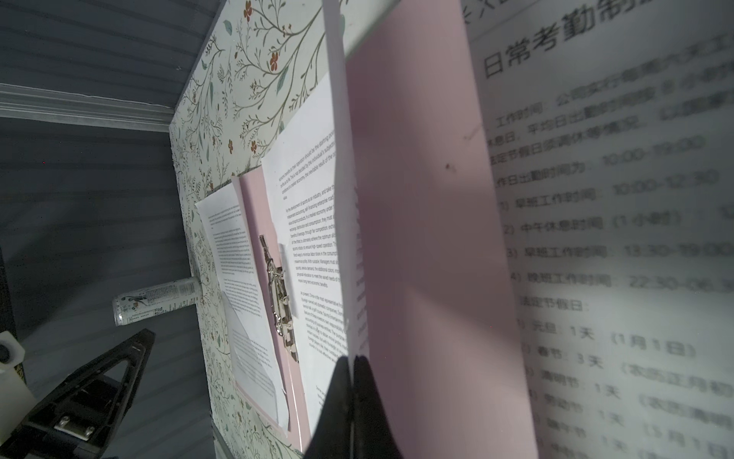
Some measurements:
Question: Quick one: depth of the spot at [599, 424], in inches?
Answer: 3.9 in.

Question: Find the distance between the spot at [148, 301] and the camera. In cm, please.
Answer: 51.0 cm.

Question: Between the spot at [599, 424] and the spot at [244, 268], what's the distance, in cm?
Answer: 35.5 cm.

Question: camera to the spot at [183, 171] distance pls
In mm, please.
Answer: 563 mm.

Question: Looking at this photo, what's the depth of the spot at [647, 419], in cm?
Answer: 8.9 cm.

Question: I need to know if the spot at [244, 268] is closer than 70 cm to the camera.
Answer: Yes.

